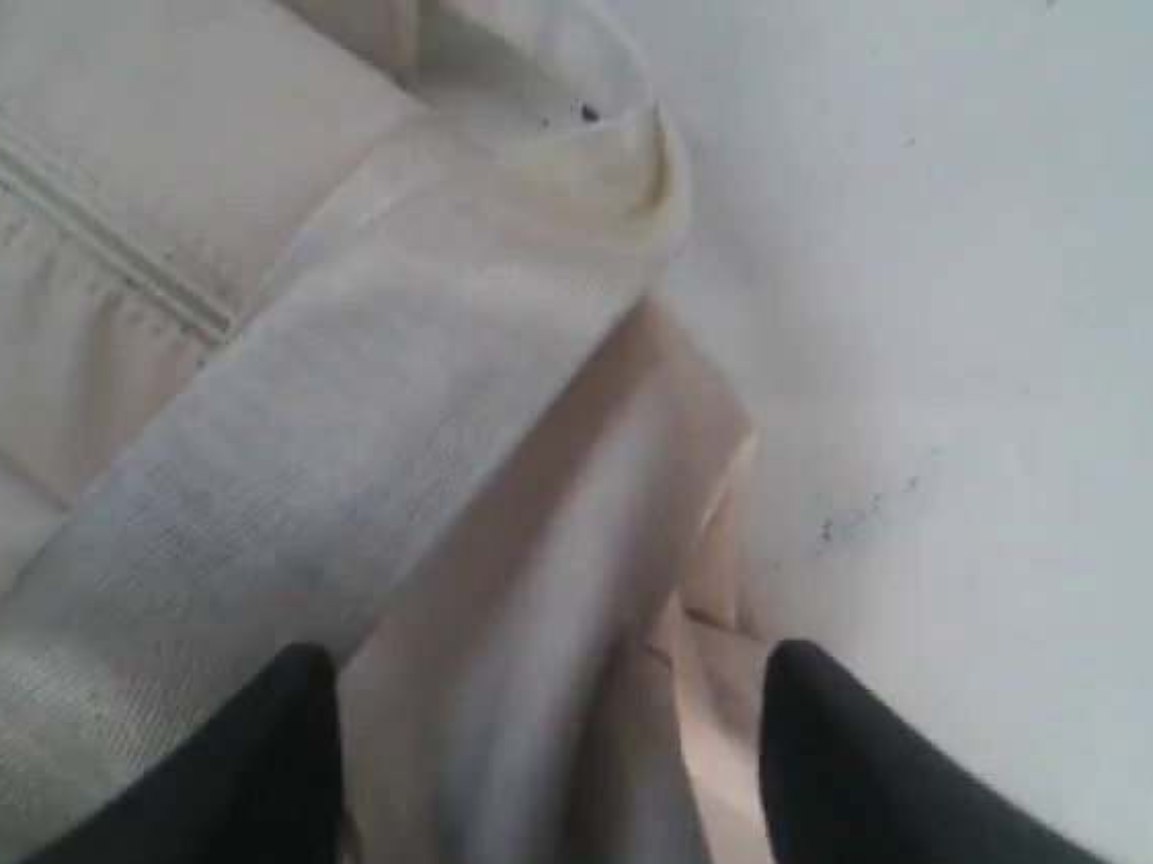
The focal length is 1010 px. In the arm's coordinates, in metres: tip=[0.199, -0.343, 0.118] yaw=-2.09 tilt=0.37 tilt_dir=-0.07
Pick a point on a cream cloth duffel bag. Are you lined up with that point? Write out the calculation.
Cream cloth duffel bag: pixel (452, 460)
Where the gripper would land: (547, 716)
Error right in the picture ~ -0.012 m
Error up in the picture ~ 0.030 m
Picture right, in the arm's axes = (cos(yaw), sin(yaw)) = (cos(-2.09), sin(-2.09)) = (-0.496, -0.868)
Picture up, in the arm's axes = (-sin(yaw), cos(yaw)) = (0.868, -0.496)
Move = error right * picture right + error up * picture up = -0.012 * (-0.496, -0.868) + 0.030 * (0.868, -0.496) = (0.032, -0.004) m
New position = tip + move = (0.199, -0.343) + (0.032, -0.004) = (0.231, -0.347) m
Length of the move = sqrt(0.032**2 + (-0.004)**2) = 0.032 m
Lined up (within 0.02 m)? 0.032 >= 0.02, so no
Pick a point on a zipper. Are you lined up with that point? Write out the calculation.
Zipper: pixel (179, 282)
Where the gripper would land: (547, 716)
Error right in the picture ~ -0.064 m
Error up in the picture ~ 0.057 m
Picture right, in the arm's axes = (cos(yaw), sin(yaw)) = (cos(-2.09), sin(-2.09)) = (-0.496, -0.868)
Picture up, in the arm's axes = (-sin(yaw), cos(yaw)) = (0.868, -0.496)
Move = error right * picture right + error up * picture up = -0.064 * (-0.496, -0.868) + 0.057 * (0.868, -0.496) = (0.081, 0.027) m
New position = tip + move = (0.199, -0.343) + (0.081, 0.027) = (0.280, -0.316) m
Length of the move = sqrt(0.081**2 + 0.027**2) = 0.085 m
Lined up (within 0.02 m)? 0.085 >= 0.02, so no
